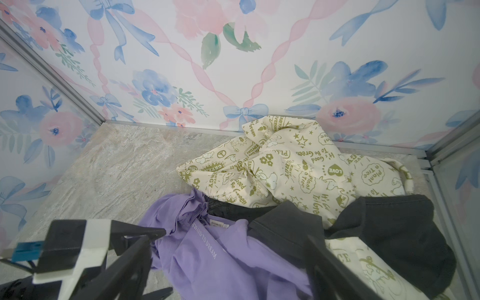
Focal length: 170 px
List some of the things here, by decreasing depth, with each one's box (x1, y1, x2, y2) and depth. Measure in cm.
dark gray garment: [204, 196, 276, 223]; 40.2 cm
cream printed fabric garment: [177, 116, 395, 228]; 37.8 cm
cream printed fabric garment: [343, 153, 414, 197]; 35.9 cm
purple sweatshirt: [139, 189, 312, 300]; 34.0 cm
dark gray garment: [325, 195, 456, 299]; 30.8 cm
dark gray garment: [247, 201, 324, 268]; 28.0 cm
cream printed fabric garment: [325, 237, 454, 300]; 25.9 cm

